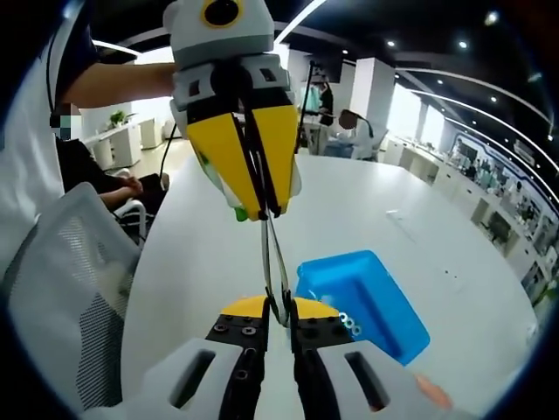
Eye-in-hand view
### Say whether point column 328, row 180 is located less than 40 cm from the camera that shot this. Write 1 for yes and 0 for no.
0

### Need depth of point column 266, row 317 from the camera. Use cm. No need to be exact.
The camera is 8 cm from point column 266, row 317.

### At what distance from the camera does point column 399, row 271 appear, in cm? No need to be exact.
Roughly 28 cm.

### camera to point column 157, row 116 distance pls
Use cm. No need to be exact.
The camera is 294 cm from point column 157, row 116.

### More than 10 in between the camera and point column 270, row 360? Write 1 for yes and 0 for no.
0

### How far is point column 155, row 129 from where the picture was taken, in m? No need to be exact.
Looks like 2.81 m.

